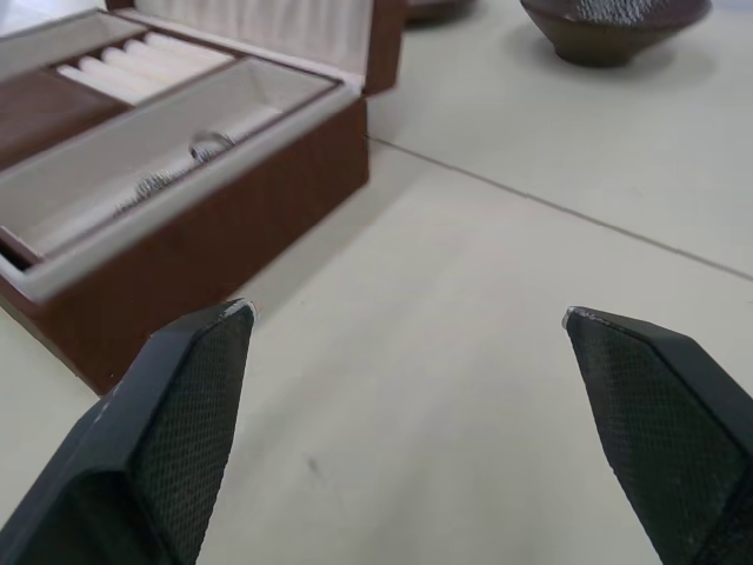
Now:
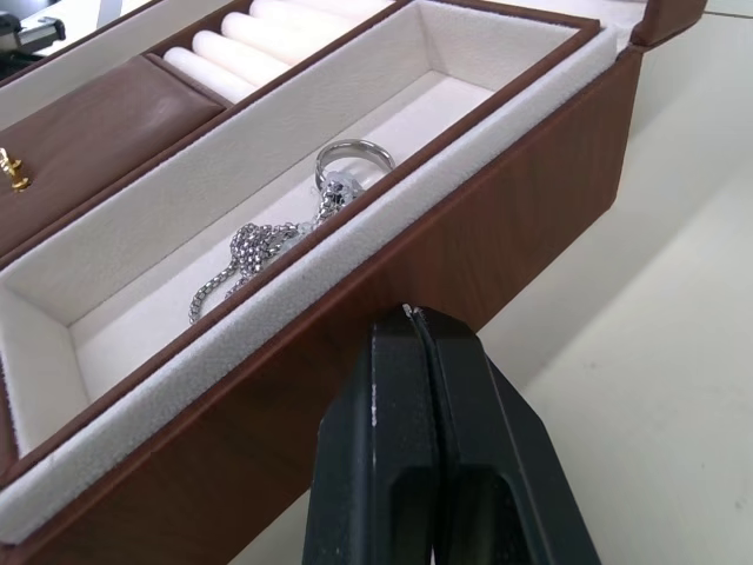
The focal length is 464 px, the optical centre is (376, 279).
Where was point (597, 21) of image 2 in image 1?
[344, 82]
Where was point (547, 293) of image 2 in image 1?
[333, 224]
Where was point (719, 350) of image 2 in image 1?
[413, 241]
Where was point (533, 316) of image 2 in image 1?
[325, 234]
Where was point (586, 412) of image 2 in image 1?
[351, 272]
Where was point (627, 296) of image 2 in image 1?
[373, 222]
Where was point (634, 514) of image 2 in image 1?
[371, 306]
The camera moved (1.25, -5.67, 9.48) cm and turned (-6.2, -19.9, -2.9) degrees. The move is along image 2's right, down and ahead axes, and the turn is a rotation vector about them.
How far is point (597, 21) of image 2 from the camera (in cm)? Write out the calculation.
Same point in image 1: (344, 82)
Lens distortion: small
Corrected for the turn = (344, 82) rotated by (6.2, 19.9, 2.9) degrees = (524, 12)
Disparity in x = 524 - 597 = -73 px
Pixels from centre = 524 - 376 = 148 px
Depth = (focal length × move right - pixels from centre × move ahead) / disparity = (464 × 1.25 - 148 × 9.48) / (-73) = (580 - 1403.04) / (-73) = -823.04 / (-73) = 11.3 cm
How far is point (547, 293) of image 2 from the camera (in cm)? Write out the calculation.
Same point in image 1: (333, 224)
Lens distortion: small
Corrected for the turn = (333, 224) rotated by (6.2, 19.9, 2.9) degrees = (502, 171)
Disparity in y = 171 - 293 = -122 px
Pixels from centre = 171 - 279 = -108 px
Depth = (focal length × move down - pixels from centre × move ahead) / disparity = (464 × (-5.67) - (-108) × 9.48) / (-122) = (-2630.88 - (-1023.84)) / (-122) = -1607.04 / (-122) = 13.2 cm
